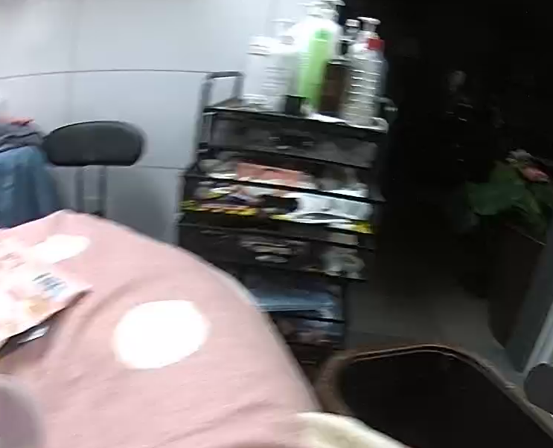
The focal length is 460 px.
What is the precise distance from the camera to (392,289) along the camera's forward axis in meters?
2.215

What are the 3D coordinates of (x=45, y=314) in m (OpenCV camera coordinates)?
(-0.176, 0.058, 0.310)

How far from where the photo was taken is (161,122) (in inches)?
52.17

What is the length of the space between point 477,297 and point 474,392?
2.029 m

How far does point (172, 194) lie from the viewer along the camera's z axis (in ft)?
4.568

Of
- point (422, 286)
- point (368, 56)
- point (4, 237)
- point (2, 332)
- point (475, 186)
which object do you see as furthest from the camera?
point (422, 286)

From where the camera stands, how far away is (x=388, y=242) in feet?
9.378

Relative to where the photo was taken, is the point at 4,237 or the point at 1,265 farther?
the point at 4,237

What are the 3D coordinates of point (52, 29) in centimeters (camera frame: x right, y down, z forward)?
(-71.0, -65.6, 123.7)

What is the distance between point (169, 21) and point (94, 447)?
1.249m

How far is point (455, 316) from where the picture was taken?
203.6cm

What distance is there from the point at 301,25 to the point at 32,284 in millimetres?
819

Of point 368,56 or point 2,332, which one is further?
point 368,56

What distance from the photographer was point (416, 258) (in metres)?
2.609

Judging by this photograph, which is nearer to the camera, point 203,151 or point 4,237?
point 4,237

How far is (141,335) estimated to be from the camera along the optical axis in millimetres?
313

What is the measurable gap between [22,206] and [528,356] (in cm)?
178.4

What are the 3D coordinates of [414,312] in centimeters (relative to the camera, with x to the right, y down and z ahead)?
(63.4, 39.8, 201.3)

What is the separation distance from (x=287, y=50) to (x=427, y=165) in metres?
2.732

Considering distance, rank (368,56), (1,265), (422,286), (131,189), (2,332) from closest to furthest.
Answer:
1. (2,332)
2. (1,265)
3. (368,56)
4. (131,189)
5. (422,286)

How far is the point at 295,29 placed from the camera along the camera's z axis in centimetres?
93.0

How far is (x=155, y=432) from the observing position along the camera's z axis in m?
0.236

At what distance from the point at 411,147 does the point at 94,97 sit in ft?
8.672
